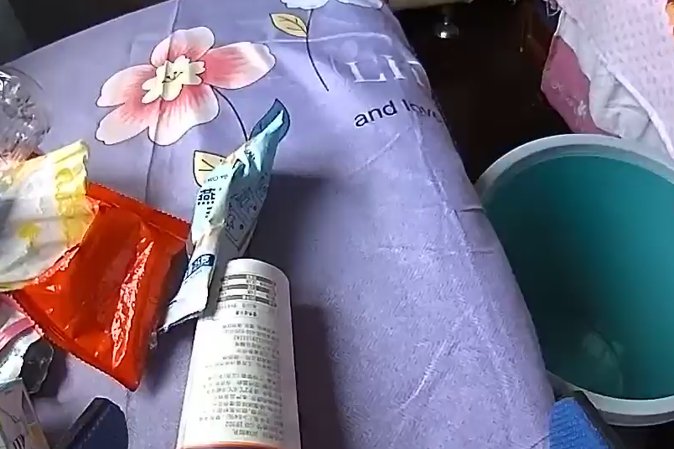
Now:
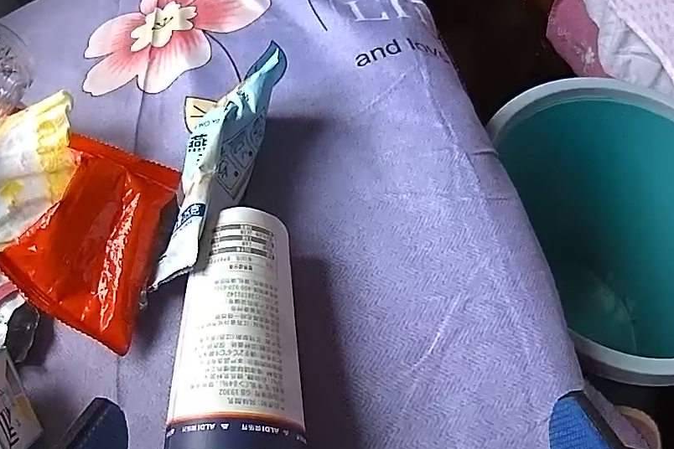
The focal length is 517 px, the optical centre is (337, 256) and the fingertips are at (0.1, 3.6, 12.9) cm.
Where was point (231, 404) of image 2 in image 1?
[235, 434]
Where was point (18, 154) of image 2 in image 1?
[36, 198]
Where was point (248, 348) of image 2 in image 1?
[252, 386]
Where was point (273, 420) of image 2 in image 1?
out of view
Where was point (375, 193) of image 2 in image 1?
[369, 246]
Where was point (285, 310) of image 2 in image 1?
[285, 352]
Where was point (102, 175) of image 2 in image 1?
[118, 223]
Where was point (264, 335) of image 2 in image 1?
[266, 374]
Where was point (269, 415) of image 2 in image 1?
[270, 446]
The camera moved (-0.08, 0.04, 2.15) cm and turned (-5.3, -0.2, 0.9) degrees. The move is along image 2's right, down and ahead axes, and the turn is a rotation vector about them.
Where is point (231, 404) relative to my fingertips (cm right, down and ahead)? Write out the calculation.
In image 1: (235, 434)
Lens distortion: too large to triangulate
Depth ≈ 16.5 cm
Right of the camera ≈ -3.6 cm
Down from the camera ≈ 4.9 cm
From the fingertips = (right, down, depth) - fingertips = (-3.6, 4.9, 16.5) - (0.1, 3.6, 12.9) = (-3.7, 1.3, 3.6) cm
Would the fingertips close on that exact spot? no
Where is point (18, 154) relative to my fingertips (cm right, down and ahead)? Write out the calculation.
In image 1: (36, 198)
Lens distortion: too large to triangulate
Depth ≈ 25.1 cm
Right of the camera ≈ -18.3 cm
Down from the camera ≈ -5.8 cm
From the fingertips = (right, down, depth) - fingertips = (-18.3, -5.8, 25.1) - (0.1, 3.6, 12.9) = (-18.4, -9.4, 12.2) cm
Would the fingertips close on that exact spot? no
